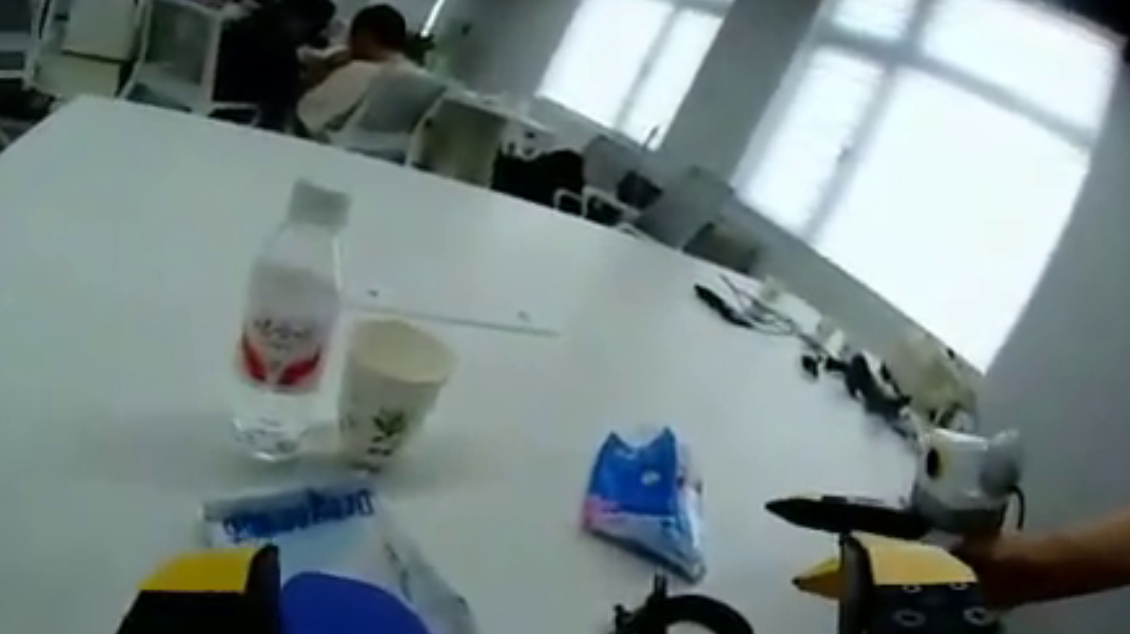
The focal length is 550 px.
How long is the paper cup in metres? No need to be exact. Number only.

0.10

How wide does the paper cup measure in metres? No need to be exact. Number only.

0.06

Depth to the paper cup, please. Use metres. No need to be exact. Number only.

0.31

